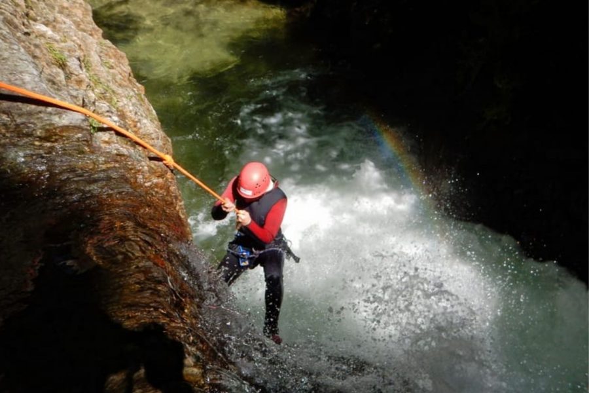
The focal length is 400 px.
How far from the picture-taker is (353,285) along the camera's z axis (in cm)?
536

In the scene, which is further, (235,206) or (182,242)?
(235,206)

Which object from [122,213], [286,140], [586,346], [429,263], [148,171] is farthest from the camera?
[286,140]

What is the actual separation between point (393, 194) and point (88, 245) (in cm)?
474

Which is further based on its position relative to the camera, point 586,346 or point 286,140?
point 286,140

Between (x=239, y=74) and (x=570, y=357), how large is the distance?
7.45 metres

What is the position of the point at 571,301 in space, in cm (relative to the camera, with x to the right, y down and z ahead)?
(328, 125, 477)

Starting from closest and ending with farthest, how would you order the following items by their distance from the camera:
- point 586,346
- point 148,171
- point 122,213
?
point 122,213 < point 148,171 < point 586,346

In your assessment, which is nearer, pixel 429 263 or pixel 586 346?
pixel 586 346

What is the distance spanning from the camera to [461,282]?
5262 millimetres

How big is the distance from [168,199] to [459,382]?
355 centimetres

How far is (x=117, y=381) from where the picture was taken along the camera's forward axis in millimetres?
2010

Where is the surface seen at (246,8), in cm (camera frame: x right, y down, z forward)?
(-135, -530, 1131)

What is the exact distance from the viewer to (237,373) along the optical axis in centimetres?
262

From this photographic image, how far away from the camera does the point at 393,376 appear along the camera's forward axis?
155 inches

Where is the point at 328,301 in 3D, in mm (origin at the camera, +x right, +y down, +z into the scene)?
(435, 1356, 5184)

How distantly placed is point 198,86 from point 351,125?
3254 millimetres

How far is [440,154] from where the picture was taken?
20.4 feet

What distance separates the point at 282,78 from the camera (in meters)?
8.64

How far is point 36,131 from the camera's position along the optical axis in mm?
3393

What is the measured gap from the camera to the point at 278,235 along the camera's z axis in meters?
4.46

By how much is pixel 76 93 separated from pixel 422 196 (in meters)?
4.87

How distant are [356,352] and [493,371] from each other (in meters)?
1.49
